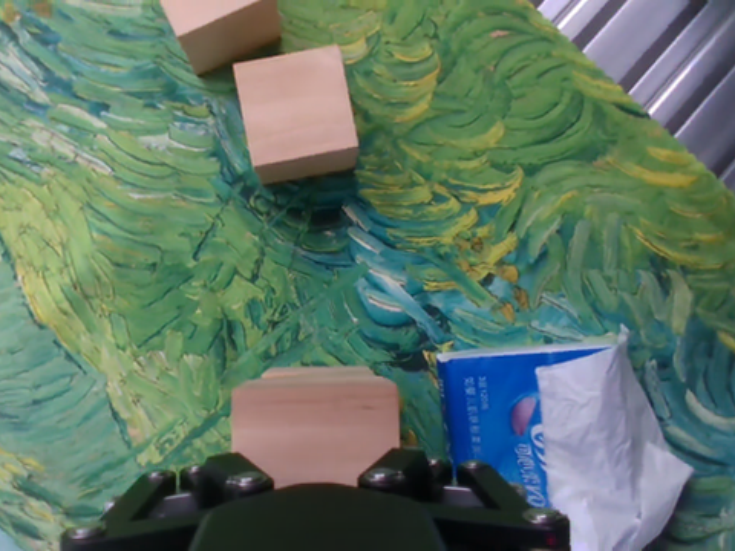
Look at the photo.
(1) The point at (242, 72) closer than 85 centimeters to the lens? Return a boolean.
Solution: true
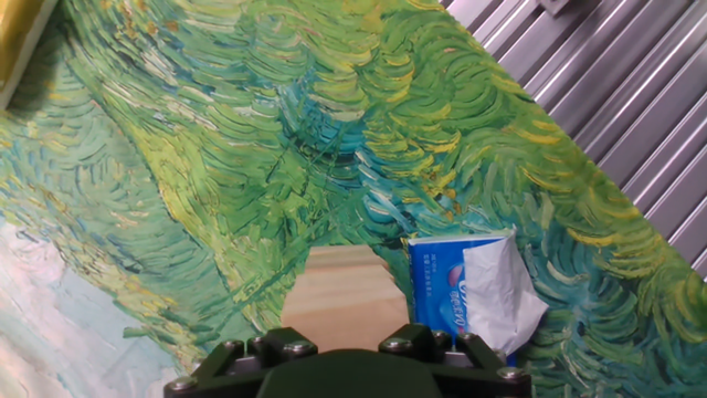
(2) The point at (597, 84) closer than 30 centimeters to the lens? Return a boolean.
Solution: false
